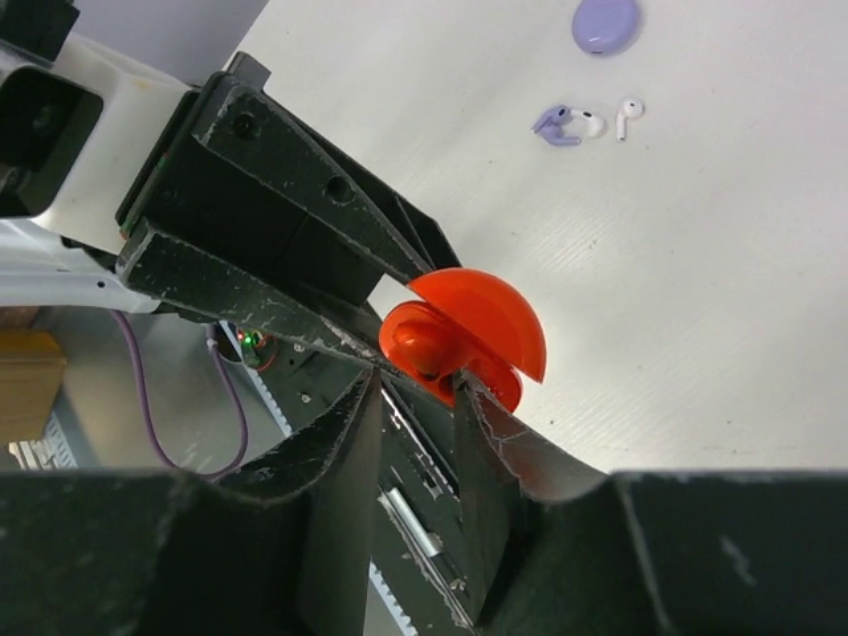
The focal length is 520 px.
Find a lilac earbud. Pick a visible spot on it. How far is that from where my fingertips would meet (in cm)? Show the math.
Where the fingertips would meet: at (417, 378), depth ≈ 14.9 cm
Lilac earbud: at (549, 125), depth ≈ 42.7 cm
Ahead = object depth - fingertip depth = 42.7 - 14.9 = 27.8 cm
Right of the fingertips ≈ 10.6 cm
Down from the fingertips ≈ -17.8 cm
Total distance = √(ahead² + right² + down²) = √(27.8² + 10.6² + (-17.8)²) = 34.7 cm
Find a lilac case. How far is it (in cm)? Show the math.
Pixel: (604, 25)
Edges: (573, 27), (637, 27)
Apparent size = 637 - 573 = 64 px
Physical size ≈ 4.9 cm
Depth = focal length · physical size / apparent size = 520 · 4.9 / 64 = 39.8 cm
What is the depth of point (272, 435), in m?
0.557
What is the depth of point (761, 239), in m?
0.363
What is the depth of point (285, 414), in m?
0.545
